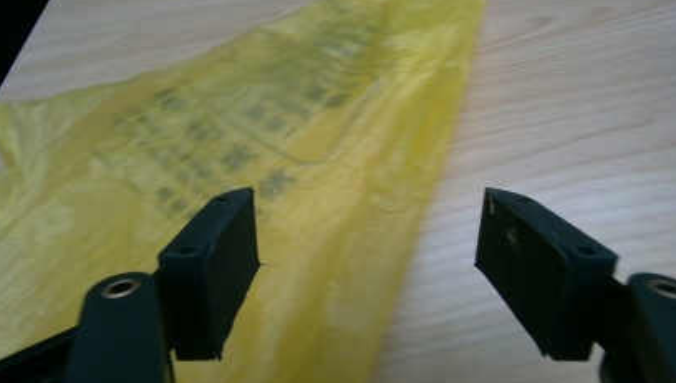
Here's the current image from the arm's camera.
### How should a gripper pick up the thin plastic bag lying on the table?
Gently pinch a loose fold

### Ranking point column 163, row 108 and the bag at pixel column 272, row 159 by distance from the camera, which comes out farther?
point column 163, row 108

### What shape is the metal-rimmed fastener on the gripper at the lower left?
The fastener is round.

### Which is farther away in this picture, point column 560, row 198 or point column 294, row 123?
point column 294, row 123

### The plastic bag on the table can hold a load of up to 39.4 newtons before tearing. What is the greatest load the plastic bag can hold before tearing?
The bag can hold up to 39.4 newtons before tearing.

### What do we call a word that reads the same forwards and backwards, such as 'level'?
A word that reads the same both ways is called a palindrome.

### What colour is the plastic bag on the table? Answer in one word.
Yellow

